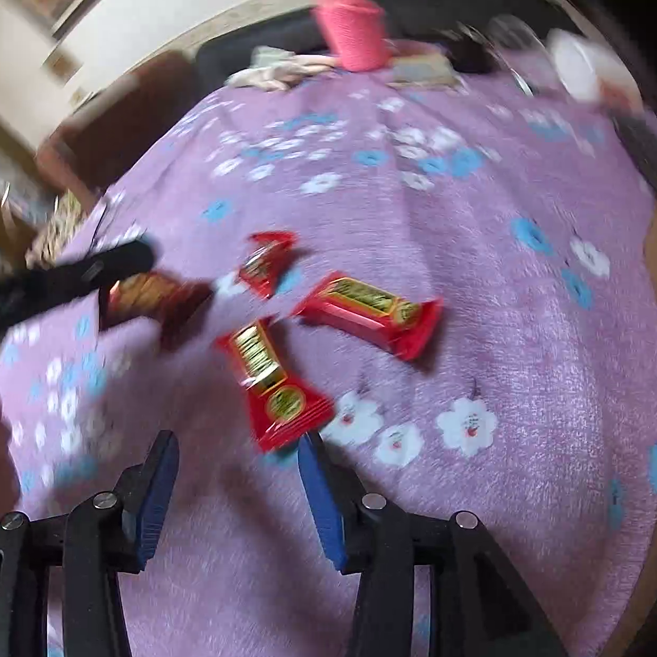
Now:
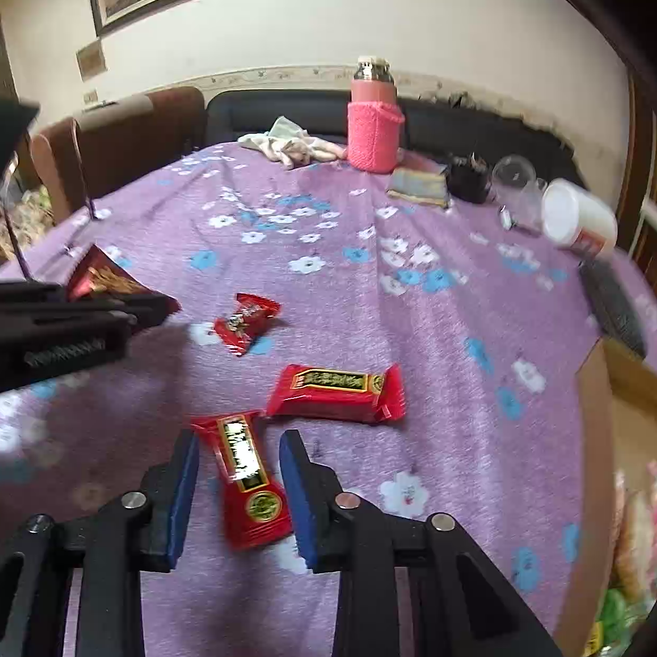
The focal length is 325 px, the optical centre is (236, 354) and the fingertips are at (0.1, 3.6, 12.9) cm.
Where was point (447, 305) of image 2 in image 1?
[483, 188]
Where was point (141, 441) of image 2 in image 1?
[185, 411]
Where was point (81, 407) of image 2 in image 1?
[130, 393]
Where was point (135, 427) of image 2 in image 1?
[178, 399]
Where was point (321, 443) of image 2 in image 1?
[366, 376]
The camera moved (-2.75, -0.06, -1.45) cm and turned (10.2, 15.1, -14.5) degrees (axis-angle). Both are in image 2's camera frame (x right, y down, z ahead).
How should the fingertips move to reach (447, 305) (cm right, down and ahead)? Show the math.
Match in image 1: (483, 188)
Lens distortion: too large to triangulate
Estimated depth ~ 17.8 cm
Right of the camera ~ 13.8 cm
Down from the camera ~ -3.2 cm
From the fingertips = (right, down, depth) - fingertips = (13.8, -3.2, 17.8) - (0.1, 3.6, 12.9) = (13.7, -6.8, 4.9) cm
Would the fingertips close on that exact spot? no
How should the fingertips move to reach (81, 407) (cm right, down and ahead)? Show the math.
Match in image 1: (130, 393)
Lens distortion: too large to triangulate
Estimated depth ~ 18.0 cm
Right of the camera ~ -9.4 cm
Down from the camera ~ 3.2 cm
From the fingertips = (right, down, depth) - fingertips = (-9.4, 3.2, 18.0) - (0.1, 3.6, 12.9) = (-9.5, -0.4, 5.1) cm
Would the fingertips close on that exact spot? no
